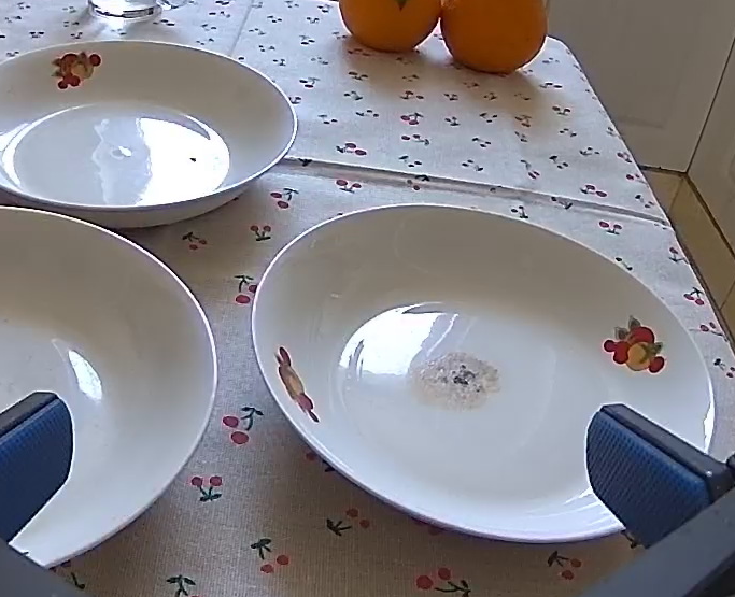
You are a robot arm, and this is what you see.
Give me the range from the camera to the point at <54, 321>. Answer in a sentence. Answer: It's roughly 297 mm from the lens.
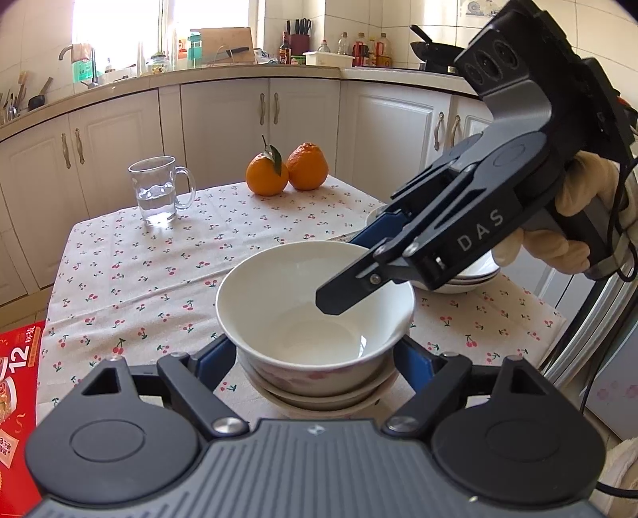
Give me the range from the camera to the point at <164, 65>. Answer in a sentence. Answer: It's roughly 1068 mm from the lens.
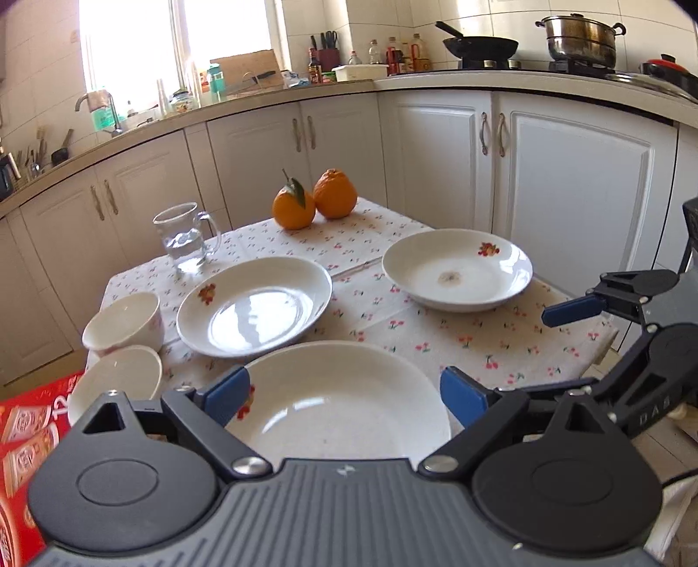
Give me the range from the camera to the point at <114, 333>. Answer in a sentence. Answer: It's roughly 320 mm from the lens.
